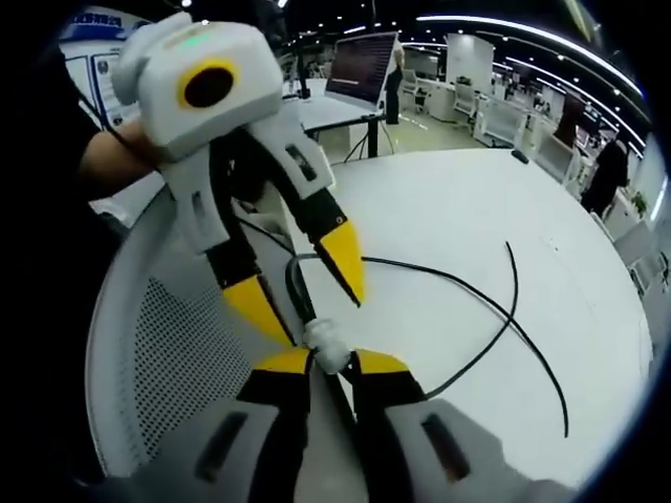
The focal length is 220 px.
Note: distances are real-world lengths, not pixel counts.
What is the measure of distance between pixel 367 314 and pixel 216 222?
0.25m

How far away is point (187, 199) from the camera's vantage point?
97mm

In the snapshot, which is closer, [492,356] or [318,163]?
[318,163]

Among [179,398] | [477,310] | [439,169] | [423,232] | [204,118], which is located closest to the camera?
[204,118]

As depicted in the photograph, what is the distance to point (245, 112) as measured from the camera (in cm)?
9.2

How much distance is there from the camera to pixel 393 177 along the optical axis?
532mm

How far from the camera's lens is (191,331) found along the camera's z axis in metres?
0.15

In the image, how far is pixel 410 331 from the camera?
0.920ft

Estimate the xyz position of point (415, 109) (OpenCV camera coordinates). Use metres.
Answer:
(1.601, -2.859, 3.498)

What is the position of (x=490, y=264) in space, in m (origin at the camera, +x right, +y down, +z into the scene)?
(0.290, 0.021, 0.340)

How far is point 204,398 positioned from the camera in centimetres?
12.3

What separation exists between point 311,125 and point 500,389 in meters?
0.62

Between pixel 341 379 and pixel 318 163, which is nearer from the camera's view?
pixel 318 163

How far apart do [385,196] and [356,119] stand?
20.6 centimetres

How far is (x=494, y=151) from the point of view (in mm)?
705

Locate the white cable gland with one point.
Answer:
(327, 344)

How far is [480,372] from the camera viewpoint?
0.739ft

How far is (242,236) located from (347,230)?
0.180 ft
